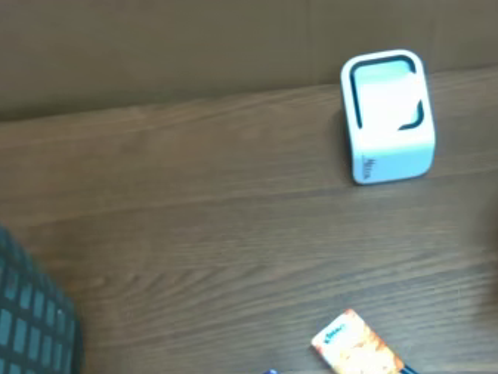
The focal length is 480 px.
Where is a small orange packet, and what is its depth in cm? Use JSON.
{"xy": [355, 352], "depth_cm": 45.6}
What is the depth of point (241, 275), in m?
0.534
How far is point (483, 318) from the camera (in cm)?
48.0
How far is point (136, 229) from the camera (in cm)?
57.6
